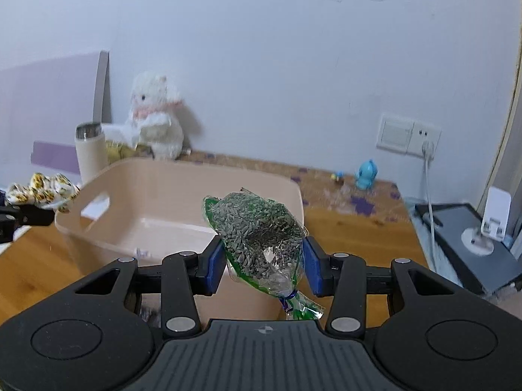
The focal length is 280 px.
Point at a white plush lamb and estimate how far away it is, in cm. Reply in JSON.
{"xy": [155, 97], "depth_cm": 63.0}
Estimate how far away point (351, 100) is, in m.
0.651
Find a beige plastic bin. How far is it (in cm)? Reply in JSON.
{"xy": [153, 217], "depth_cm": 47.0}
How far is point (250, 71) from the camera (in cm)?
66.5
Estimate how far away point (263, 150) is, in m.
0.754
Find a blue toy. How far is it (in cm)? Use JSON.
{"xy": [365, 175], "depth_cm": 64.5}
